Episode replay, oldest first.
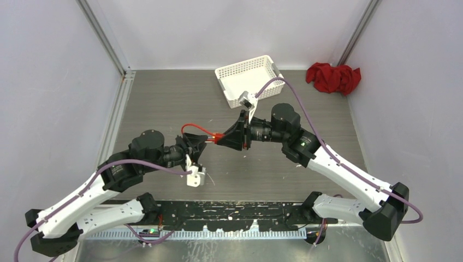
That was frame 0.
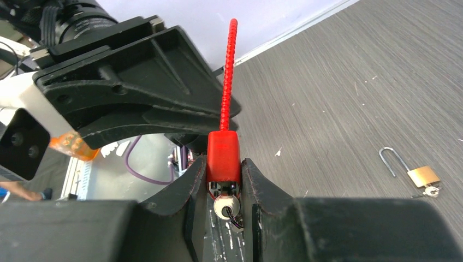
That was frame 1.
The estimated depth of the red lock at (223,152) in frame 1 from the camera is 12.6 centimeters.
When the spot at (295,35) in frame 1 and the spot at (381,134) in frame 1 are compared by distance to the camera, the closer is the spot at (381,134) in frame 1.
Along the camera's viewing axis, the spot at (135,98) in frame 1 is 15.5 centimeters out.
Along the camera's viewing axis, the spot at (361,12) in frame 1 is 56.9 centimeters out.
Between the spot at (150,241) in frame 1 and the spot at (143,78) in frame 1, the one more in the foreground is the spot at (150,241) in frame 1.
